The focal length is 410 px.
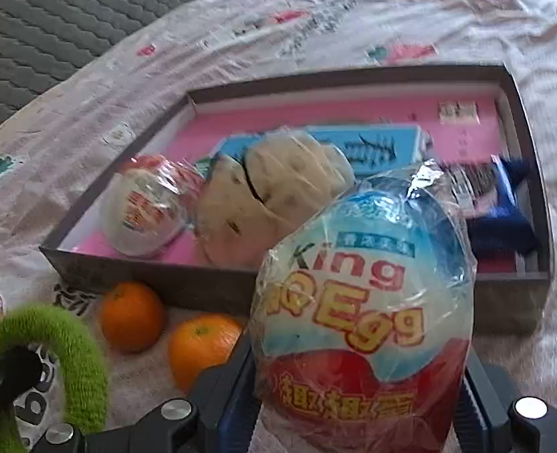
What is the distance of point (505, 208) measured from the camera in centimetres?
15.7

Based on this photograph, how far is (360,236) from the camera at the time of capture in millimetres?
85

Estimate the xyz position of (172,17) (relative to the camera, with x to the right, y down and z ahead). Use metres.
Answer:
(-0.253, -0.458, 0.814)

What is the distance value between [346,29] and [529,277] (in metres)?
0.457

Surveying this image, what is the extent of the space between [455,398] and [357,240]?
4.3 cm

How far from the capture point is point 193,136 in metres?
0.375

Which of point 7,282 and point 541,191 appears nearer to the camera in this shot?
point 541,191

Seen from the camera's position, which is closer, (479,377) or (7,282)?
(479,377)

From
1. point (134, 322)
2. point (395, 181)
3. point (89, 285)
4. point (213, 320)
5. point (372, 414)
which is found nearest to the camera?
point (372, 414)

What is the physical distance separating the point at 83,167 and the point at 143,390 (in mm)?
276

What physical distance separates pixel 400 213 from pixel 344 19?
0.527 meters

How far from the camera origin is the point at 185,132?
38.7cm

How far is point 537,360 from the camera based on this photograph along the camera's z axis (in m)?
0.138

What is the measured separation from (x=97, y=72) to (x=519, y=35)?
67.9 cm

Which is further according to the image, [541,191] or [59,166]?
[59,166]

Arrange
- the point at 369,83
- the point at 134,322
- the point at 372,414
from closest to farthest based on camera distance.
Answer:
1. the point at 372,414
2. the point at 134,322
3. the point at 369,83

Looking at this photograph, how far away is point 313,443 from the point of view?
85 mm

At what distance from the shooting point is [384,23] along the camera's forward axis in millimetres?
481

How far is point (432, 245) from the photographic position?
8.4 centimetres

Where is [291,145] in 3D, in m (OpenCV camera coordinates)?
(0.006, -0.041, 0.209)

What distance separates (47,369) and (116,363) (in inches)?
2.19

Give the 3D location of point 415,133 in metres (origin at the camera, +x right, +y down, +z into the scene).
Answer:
(0.097, -0.067, 0.278)

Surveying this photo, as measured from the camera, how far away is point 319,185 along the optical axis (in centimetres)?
20.5
